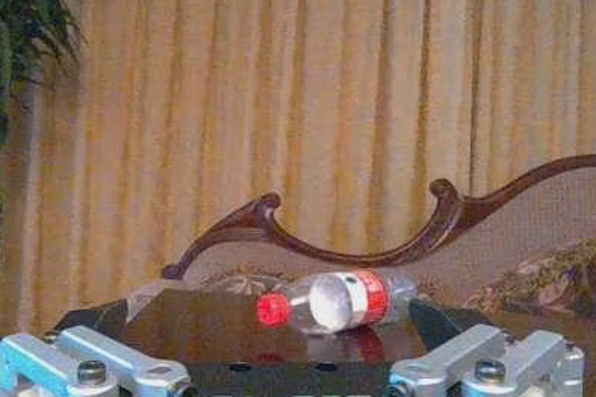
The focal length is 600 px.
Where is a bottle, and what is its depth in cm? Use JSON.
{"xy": [330, 302], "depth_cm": 63.8}
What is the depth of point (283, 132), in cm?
246.9
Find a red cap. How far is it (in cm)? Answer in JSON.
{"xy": [273, 305], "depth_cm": 58.8}
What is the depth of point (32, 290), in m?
2.544
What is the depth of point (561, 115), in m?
2.416
